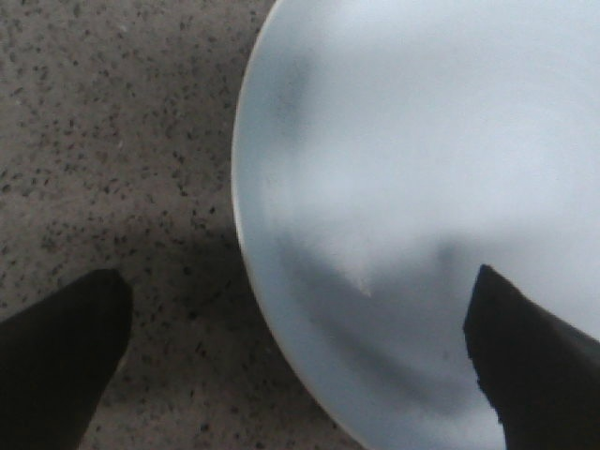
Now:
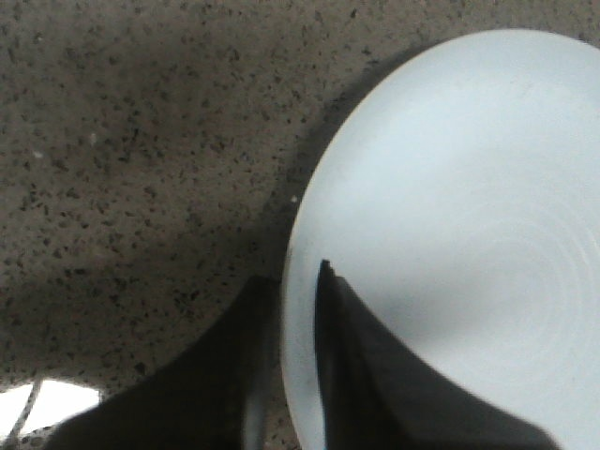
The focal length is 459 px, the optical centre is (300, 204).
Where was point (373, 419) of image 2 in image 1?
on the gripper
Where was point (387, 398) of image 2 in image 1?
on the gripper
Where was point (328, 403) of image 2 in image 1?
on the gripper
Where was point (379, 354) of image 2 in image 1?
on the gripper
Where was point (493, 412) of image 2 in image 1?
on the gripper
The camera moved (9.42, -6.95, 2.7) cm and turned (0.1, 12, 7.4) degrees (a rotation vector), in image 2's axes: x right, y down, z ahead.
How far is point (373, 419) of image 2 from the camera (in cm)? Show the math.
Match in image 1: it moves with the camera, so can't triangulate
Depth: about 7.2 cm
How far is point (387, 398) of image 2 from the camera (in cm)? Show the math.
Match in image 1: it moves with the camera, so can't triangulate
Depth: about 6.9 cm
